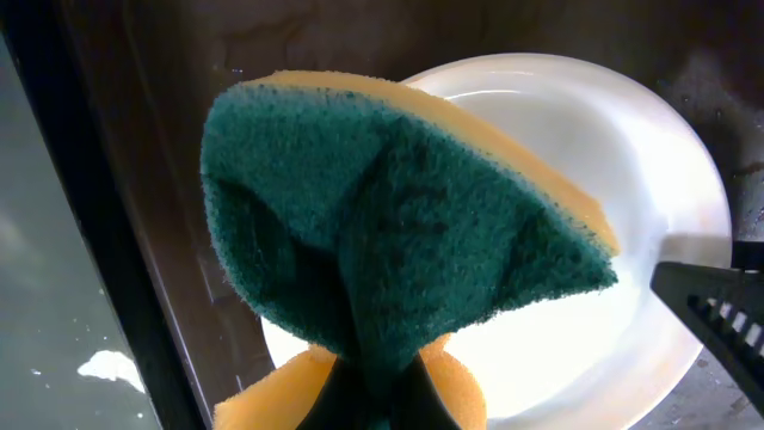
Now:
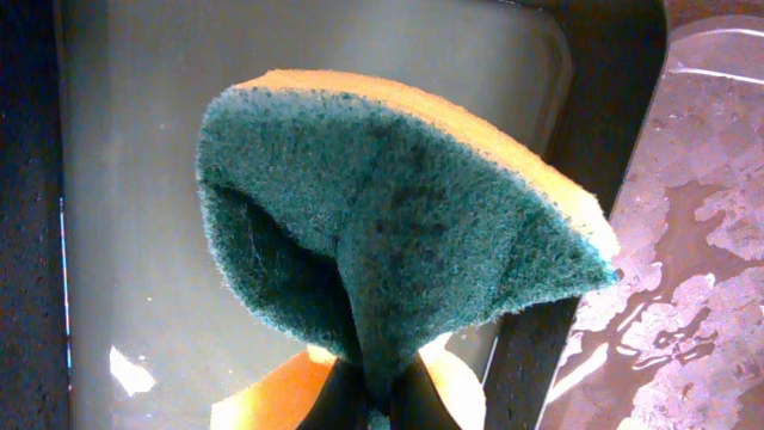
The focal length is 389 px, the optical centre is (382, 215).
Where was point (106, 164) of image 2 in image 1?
out of view
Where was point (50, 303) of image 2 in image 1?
out of view
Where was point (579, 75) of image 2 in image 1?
out of view
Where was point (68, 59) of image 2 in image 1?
out of view
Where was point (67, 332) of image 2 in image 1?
out of view
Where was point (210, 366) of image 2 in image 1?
out of view
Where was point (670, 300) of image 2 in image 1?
hidden
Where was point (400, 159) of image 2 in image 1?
moved
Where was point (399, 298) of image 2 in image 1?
moved
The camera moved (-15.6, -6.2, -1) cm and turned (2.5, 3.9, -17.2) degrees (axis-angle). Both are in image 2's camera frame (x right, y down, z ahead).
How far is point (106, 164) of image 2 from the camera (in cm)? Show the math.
In image 1: out of view, so can't triangulate
Depth by eye ≈ 14.1 cm
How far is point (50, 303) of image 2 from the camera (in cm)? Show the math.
In image 1: out of view, so can't triangulate
Depth by eye ≈ 14.5 cm
